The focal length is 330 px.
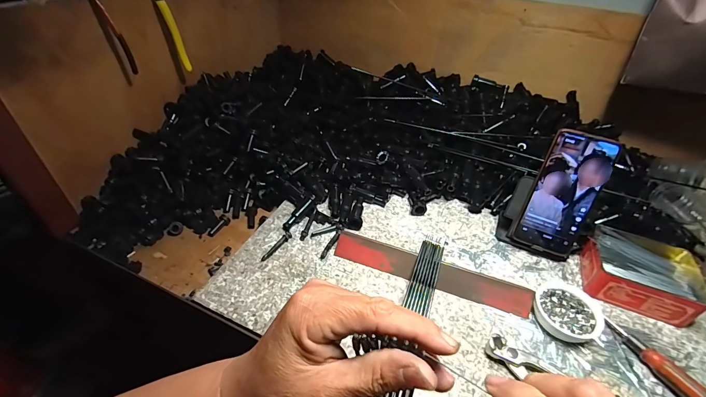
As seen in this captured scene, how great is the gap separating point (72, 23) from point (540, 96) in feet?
2.477

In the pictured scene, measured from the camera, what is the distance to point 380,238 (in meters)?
0.506

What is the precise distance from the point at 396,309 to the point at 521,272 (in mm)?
380

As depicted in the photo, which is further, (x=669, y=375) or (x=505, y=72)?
(x=505, y=72)

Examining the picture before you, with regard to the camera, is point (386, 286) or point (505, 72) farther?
point (505, 72)

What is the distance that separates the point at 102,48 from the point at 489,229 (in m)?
0.635

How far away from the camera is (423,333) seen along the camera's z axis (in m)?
0.159

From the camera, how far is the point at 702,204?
0.570m

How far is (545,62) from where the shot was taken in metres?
0.624

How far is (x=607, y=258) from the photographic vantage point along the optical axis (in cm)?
45.4

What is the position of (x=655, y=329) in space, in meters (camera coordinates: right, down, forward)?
(0.382, 0.165, 0.416)

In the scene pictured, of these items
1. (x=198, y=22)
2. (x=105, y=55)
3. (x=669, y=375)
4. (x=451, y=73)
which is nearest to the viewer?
(x=669, y=375)

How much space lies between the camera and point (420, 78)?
27.53 inches

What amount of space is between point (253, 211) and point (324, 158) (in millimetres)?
154

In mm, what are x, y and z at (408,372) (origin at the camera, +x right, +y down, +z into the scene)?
(25, 79, 150)

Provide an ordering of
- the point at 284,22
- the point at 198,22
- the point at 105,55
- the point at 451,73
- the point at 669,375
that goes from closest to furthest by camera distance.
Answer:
the point at 669,375 → the point at 105,55 → the point at 198,22 → the point at 451,73 → the point at 284,22

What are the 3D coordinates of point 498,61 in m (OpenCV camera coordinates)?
(0.285, -0.269, 0.648)

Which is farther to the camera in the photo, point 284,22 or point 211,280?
point 284,22

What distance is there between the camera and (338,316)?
16.1 centimetres

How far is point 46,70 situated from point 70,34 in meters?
0.059

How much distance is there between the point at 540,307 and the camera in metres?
0.406

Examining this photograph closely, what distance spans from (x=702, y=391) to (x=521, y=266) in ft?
0.678

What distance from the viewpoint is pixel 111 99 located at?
498 mm
